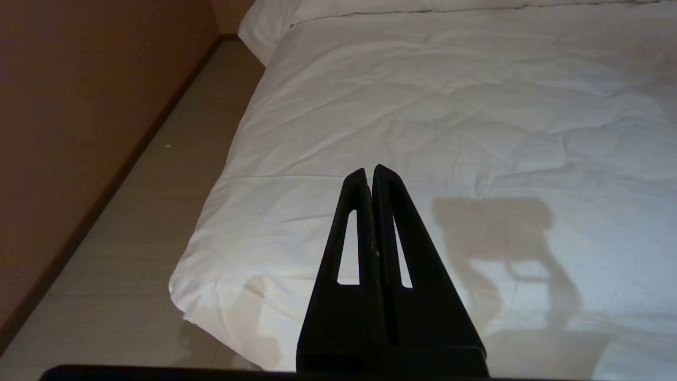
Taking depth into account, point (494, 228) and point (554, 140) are 23.3 cm apart.
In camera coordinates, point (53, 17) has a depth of 110.6 cm.
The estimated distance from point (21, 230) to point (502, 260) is 129.9 cm.
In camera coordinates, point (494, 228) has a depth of 43.1 cm.
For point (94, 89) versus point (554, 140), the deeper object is point (94, 89).
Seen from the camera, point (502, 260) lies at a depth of 40.5 cm.
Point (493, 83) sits 69.6 cm from the camera.
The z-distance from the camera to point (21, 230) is 102.6 cm.
